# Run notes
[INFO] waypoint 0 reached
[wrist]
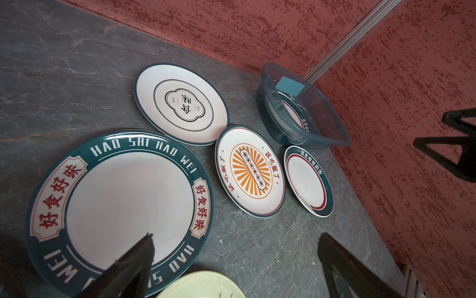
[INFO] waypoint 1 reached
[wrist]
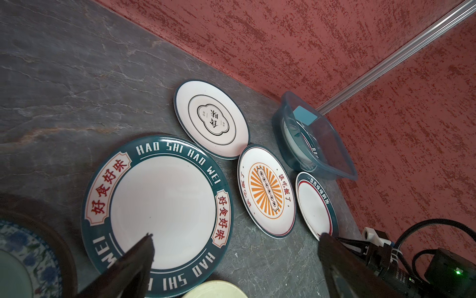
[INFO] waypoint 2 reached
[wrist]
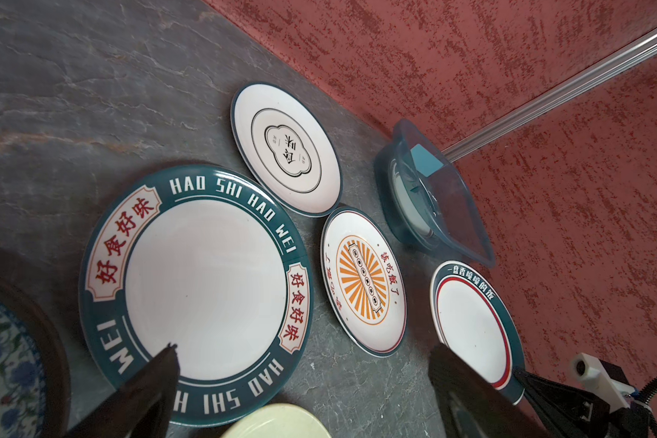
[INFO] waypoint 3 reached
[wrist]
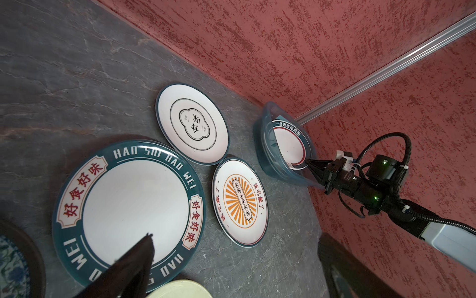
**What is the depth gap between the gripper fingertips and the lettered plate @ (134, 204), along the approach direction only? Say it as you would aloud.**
one hundred ten millimetres

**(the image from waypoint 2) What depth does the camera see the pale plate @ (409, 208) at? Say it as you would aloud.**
four hundred twenty-six millimetres

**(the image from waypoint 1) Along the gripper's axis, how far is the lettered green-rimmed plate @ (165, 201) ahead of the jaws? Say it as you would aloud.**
one hundred six millimetres

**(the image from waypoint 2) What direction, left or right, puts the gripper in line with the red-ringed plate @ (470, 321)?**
right

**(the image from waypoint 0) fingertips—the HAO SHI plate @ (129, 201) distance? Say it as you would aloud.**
one hundred sixty-six millimetres

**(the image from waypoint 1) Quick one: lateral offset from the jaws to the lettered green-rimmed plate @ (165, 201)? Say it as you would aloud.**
left ninety millimetres

